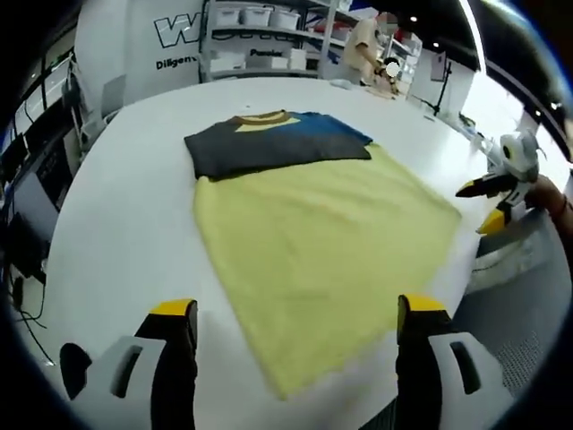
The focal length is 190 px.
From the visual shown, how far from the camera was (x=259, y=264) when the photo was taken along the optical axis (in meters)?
0.159

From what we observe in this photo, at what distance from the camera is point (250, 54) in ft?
6.130

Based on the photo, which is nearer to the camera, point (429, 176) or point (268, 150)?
point (268, 150)

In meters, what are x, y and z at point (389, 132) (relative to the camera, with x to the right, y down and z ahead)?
(0.280, -0.237, 0.454)

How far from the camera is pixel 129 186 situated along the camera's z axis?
0.661ft

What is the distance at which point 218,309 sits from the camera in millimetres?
128

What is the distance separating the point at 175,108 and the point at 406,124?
32.63 inches

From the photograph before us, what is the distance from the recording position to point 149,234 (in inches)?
6.33

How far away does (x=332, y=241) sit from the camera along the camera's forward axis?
0.599 feet

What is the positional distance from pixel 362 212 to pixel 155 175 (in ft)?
0.945

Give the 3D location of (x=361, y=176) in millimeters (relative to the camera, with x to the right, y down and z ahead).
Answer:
(105, -58, 266)

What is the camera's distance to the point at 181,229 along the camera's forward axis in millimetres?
171

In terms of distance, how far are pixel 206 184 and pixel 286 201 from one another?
0.101 m

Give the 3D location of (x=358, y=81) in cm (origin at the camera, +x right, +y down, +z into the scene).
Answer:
(58.0, -114.1, 126.1)

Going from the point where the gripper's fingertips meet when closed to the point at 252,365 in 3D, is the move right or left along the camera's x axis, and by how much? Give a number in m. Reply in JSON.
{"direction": "left", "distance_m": 0.025}

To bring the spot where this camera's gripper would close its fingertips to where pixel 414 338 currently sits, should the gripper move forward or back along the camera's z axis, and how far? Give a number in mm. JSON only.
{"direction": "back", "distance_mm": 66}

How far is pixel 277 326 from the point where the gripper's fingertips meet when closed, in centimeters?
3.5

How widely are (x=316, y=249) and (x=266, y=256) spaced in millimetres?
47

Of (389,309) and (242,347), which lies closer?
(242,347)

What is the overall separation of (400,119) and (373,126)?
330 millimetres

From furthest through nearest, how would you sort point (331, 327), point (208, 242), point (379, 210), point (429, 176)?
point (429, 176)
point (379, 210)
point (208, 242)
point (331, 327)

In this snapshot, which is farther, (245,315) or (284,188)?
(284,188)

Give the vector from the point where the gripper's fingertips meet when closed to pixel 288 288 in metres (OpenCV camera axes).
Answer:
(0.001, 0.009, 0.024)

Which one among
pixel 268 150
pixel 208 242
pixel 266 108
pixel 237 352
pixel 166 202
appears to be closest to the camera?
pixel 237 352

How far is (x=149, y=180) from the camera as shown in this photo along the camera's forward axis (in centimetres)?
21.4

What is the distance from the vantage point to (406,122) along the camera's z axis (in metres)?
0.622

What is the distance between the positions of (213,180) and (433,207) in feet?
1.093
